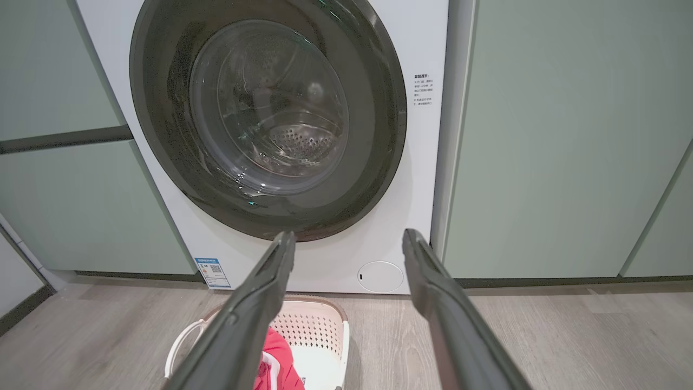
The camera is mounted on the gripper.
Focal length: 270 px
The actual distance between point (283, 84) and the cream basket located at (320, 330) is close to 494 mm.
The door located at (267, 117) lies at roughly 508 mm from the camera.
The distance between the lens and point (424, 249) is 88 mm.
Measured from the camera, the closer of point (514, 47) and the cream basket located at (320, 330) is point (514, 47).
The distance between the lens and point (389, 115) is 414 mm.
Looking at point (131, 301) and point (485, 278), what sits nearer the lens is point (485, 278).
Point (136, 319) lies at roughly 720 mm from the camera.
